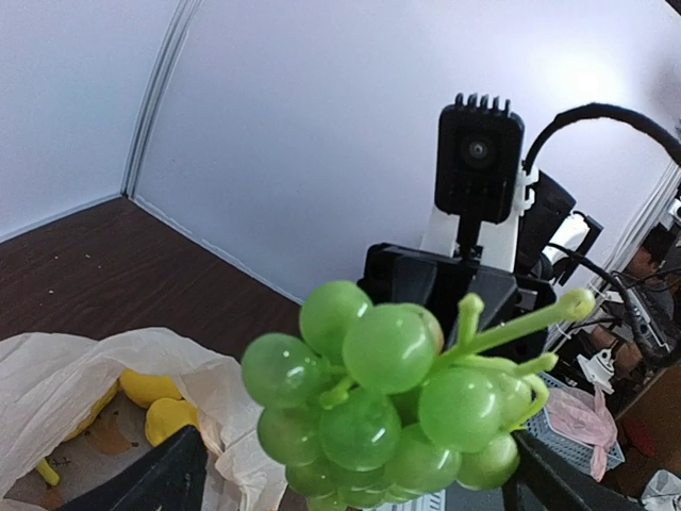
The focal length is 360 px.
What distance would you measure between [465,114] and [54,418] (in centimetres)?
30.4

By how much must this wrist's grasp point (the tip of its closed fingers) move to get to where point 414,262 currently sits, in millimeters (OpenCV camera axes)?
(29, -55, 70)

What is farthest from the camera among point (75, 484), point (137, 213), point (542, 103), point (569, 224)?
point (137, 213)

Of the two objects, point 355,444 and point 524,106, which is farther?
point 524,106

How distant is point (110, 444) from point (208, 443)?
0.12 meters

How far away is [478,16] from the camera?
19.53 inches

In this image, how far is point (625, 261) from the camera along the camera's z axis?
58.7 cm

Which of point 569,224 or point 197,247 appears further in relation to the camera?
point 197,247

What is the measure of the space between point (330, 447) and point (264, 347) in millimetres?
27

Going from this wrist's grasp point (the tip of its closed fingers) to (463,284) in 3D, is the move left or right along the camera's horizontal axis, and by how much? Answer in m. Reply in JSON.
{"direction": "right", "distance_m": 0.052}

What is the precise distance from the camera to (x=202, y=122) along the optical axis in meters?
0.67

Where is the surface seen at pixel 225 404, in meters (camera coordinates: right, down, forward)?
(-0.118, 0.130, 0.308)

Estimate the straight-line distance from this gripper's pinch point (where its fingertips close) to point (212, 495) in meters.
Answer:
0.32

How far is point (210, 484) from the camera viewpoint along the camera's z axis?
316mm

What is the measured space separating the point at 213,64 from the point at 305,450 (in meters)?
0.76

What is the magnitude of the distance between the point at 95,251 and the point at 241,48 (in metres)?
0.48

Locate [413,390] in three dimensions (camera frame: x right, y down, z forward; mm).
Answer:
(14, 27, 74)

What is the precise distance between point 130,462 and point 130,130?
67.7 cm

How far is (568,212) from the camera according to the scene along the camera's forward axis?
20.8cm

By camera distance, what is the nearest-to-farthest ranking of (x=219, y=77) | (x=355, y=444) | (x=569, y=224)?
(x=355, y=444), (x=569, y=224), (x=219, y=77)

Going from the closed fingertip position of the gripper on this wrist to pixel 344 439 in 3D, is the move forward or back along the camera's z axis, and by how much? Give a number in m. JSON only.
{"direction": "back", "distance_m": 0.024}

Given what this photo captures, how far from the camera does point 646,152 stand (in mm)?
501

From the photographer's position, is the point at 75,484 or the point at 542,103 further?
the point at 542,103

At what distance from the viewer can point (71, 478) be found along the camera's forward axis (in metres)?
0.24

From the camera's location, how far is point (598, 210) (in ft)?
1.87

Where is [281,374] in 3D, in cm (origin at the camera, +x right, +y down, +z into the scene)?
(-1.4, 2.3, 7.3)

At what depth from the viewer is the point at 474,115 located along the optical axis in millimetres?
129
